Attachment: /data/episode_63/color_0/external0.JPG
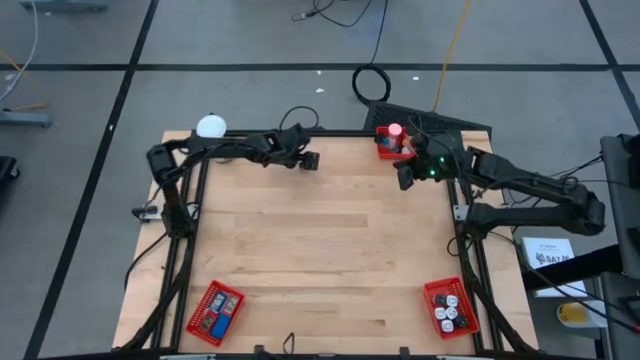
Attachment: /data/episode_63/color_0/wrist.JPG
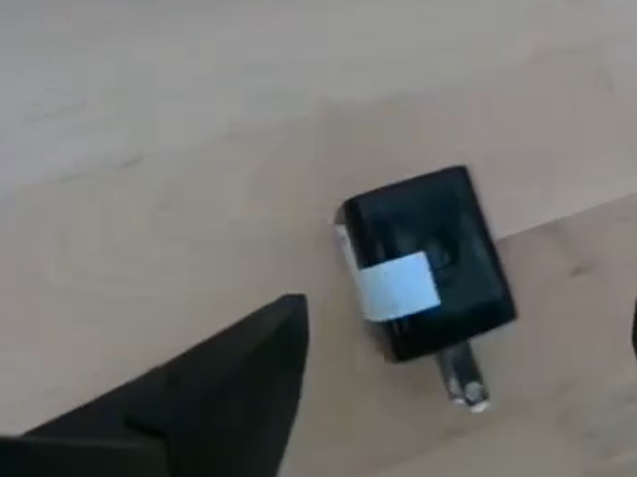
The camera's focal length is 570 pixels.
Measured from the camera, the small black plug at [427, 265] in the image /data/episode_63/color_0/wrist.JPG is 12.3 cm away.
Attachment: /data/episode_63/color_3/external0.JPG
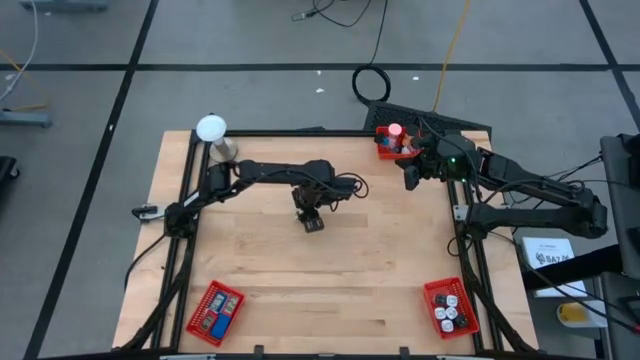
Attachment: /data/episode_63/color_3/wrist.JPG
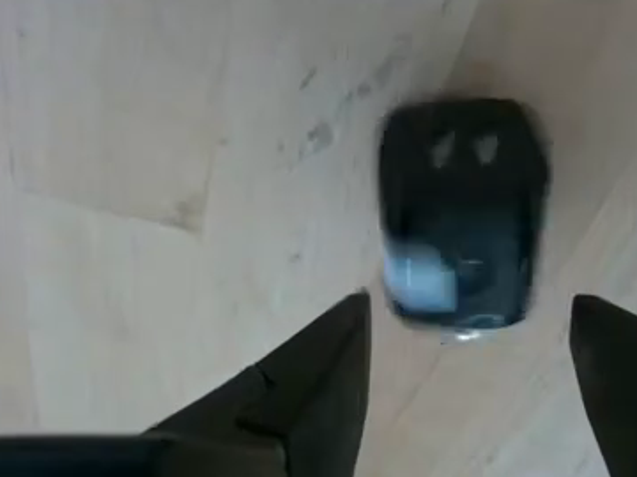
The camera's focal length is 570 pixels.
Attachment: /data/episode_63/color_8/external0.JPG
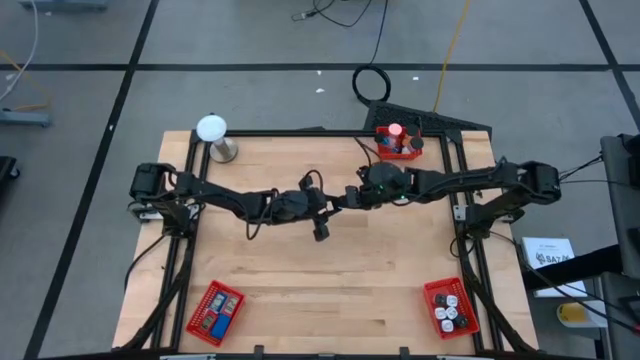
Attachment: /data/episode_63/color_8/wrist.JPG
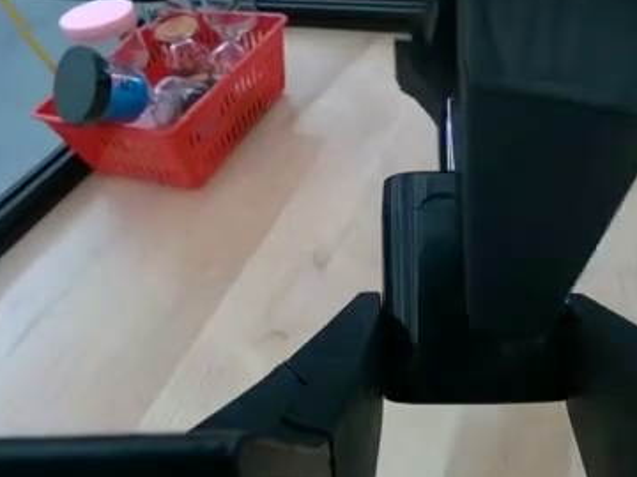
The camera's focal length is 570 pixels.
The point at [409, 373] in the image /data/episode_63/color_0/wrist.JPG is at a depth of 15.3 cm.
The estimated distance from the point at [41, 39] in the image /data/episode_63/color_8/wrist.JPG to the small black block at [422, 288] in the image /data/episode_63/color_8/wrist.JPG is 308.9 cm.
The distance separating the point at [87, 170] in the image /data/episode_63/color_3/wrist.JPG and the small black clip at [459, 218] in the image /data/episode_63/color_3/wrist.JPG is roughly 9.9 cm.
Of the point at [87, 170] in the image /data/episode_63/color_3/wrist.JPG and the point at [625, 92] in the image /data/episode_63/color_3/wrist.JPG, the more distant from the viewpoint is the point at [87, 170] in the image /data/episode_63/color_3/wrist.JPG.
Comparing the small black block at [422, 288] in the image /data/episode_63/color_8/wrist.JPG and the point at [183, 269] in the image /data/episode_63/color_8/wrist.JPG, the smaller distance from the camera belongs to the small black block at [422, 288] in the image /data/episode_63/color_8/wrist.JPG.
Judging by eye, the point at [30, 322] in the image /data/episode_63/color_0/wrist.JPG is 14.8 cm from the camera.
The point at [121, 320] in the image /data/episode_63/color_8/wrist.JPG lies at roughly 32.8 cm from the camera.
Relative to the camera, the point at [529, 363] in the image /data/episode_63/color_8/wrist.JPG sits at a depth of 8.8 cm.
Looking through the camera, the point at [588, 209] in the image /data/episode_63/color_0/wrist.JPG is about 16.1 cm away.
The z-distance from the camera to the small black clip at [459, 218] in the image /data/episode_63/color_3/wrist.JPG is 10.5 cm.
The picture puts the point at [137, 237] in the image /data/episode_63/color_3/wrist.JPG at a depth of 16.9 cm.
